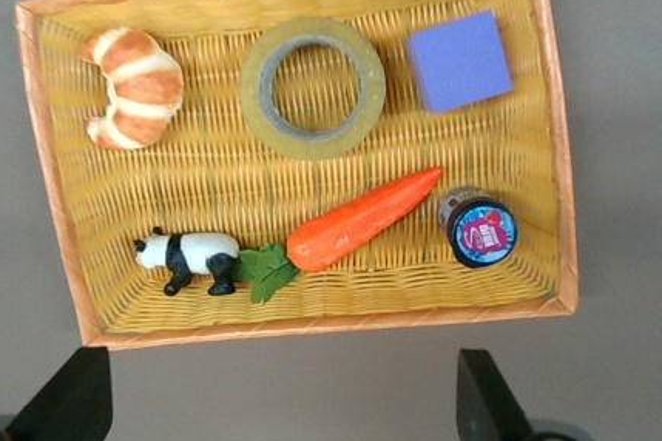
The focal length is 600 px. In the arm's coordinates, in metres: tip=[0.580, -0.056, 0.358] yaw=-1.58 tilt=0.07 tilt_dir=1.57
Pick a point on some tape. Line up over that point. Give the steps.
Tape: at (290, 36)
Where the gripper would land: (338, 194)
Error right in the image: about -0.031 m
Error up in the image: about 0.129 m
Image right, in the arm's axes = (cos(yaw), sin(yaw)) = (cos(-1.58), sin(-1.58)) = (-0.009, -1.000)
Image up, in the arm's axes = (-sin(yaw), cos(yaw)) = (1.000, -0.009)
Move = error right * image right + error up * image up = -0.031 * (-0.009, -1.000) + 0.129 * (1.000, -0.009) = (0.129, 0.030) m
Goal = tip + move = (0.580, -0.056) + (0.129, 0.030) = (0.709, -0.026) m
Length of the move = sqrt(0.129^2 + 0.030^2) = 0.132 m
Lined up before the move (within 0.02 m)? 0.132 >= 0.02, so no
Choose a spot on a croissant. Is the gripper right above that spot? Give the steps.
Croissant: at (142, 74)
Where the gripper would land: (338, 194)
Error right in the image: about -0.147 m
Error up in the image: about 0.104 m
Image right, in the arm's axes = (cos(yaw), sin(yaw)) = (cos(-1.58), sin(-1.58)) = (-0.009, -1.000)
Image up, in the arm's axes = (-sin(yaw), cos(yaw)) = (1.000, -0.009)
Move = error right * image right + error up * image up = -0.147 * (-0.009, -1.000) + 0.104 * (1.000, -0.009) = (0.105, 0.146) m
Goal = tip + move = (0.580, -0.056) + (0.105, 0.146) = (0.685, 0.090) m
Length of the move = sqrt(0.105^2 + 0.146^2) = 0.180 m
Lined up (within 0.02 m)? 0.180 >= 0.02, so no
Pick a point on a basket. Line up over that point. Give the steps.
Basket: at (209, 176)
Where the gripper would land: (338, 194)
Error right in the image: about -0.112 m
Error up in the image: about 0.018 m
Image right, in the arm's axes = (cos(yaw), sin(yaw)) = (cos(-1.58), sin(-1.58)) = (-0.009, -1.000)
Image up, in the arm's axes = (-sin(yaw), cos(yaw)) = (1.000, -0.009)
Move = error right * image right + error up * image up = -0.112 * (-0.009, -1.000) + 0.018 * (1.000, -0.009) = (0.019, 0.112) m
Goal = tip + move = (0.580, -0.056) + (0.019, 0.112) = (0.599, 0.056) m
Length of the move = sqrt(0.019^2 + 0.112^2) = 0.114 m
Lined up before the move (within 0.02 m)? 0.114 >= 0.02, so no
